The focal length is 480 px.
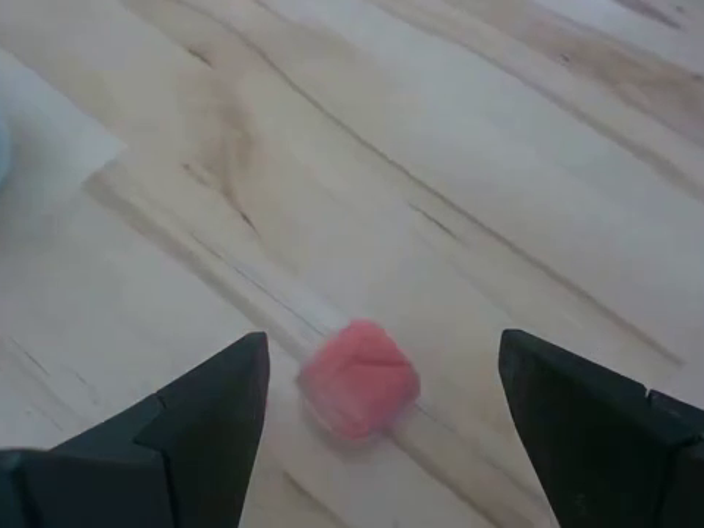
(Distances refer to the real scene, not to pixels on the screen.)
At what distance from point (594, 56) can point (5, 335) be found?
0.227 m

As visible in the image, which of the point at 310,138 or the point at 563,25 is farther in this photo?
the point at 563,25

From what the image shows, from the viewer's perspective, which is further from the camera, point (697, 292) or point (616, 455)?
point (697, 292)

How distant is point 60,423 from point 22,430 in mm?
10

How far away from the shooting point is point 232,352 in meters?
0.092

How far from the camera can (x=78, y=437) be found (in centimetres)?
6.0

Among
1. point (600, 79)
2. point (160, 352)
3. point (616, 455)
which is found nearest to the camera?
point (616, 455)

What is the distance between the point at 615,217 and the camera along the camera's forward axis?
16.1 centimetres

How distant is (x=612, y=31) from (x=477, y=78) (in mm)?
63

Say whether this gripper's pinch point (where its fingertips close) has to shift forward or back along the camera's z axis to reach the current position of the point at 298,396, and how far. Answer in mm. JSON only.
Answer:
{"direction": "forward", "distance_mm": 24}

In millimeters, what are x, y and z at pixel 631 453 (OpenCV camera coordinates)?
(38, 26, 65)

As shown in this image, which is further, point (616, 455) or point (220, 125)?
point (220, 125)

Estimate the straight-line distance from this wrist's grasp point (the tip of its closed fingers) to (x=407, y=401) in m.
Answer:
0.030

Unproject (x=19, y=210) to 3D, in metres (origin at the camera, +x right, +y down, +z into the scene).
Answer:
(-0.108, -0.017, 0.151)

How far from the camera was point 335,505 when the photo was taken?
0.123 metres

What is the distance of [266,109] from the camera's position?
0.561ft

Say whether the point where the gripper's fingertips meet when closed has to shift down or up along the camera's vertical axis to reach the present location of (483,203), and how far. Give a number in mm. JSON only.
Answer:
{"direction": "up", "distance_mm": 40}

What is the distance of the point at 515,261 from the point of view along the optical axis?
0.501 ft

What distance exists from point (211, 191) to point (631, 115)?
0.505 feet

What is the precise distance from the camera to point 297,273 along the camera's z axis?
148 millimetres

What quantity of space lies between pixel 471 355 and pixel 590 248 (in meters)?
0.055

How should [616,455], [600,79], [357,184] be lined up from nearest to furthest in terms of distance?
[616,455], [357,184], [600,79]

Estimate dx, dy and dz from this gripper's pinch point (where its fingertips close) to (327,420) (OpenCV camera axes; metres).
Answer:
(-0.015, 0.023, 0.020)

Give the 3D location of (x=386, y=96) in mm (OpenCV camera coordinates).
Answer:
(12, -61, 175)

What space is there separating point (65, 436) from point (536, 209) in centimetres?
15.7

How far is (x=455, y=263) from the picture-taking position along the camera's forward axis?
0.151 metres

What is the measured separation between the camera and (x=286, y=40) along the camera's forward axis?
0.184 m
